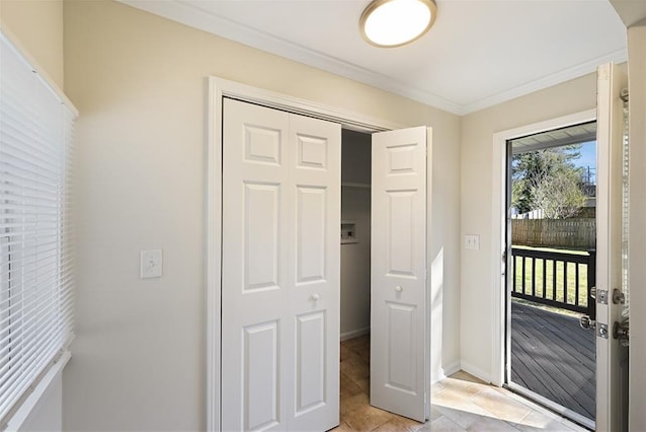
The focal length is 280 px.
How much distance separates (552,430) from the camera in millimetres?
1867

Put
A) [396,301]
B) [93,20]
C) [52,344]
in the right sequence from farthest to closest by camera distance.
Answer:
[396,301] > [93,20] > [52,344]

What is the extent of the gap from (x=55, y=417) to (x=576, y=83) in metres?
3.41

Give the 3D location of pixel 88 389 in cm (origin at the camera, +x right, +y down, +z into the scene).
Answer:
(-101, 75, 121)

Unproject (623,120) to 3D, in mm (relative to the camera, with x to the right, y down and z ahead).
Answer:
(1221, -389, 1135)

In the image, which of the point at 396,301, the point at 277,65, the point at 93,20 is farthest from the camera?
the point at 396,301

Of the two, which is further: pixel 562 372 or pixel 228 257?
pixel 562 372

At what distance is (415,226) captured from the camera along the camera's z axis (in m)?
1.95

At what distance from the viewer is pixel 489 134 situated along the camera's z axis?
2.44 metres

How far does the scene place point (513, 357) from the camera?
258 cm

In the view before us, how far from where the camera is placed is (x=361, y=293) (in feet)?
11.7

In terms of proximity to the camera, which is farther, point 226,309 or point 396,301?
point 396,301

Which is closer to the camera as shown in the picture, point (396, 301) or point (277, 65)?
point (277, 65)

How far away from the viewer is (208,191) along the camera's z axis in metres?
1.44

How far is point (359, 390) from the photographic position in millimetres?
2319

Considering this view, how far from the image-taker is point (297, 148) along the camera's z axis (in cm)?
172

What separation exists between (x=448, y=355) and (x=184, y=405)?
2.18 m

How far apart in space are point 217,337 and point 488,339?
2.24 meters

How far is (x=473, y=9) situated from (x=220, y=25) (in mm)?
1279

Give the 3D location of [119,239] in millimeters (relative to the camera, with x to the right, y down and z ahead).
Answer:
(-920, 108, 1266)

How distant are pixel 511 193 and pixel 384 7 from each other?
191 cm

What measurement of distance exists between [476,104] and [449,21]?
4.17ft

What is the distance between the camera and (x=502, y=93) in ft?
7.58
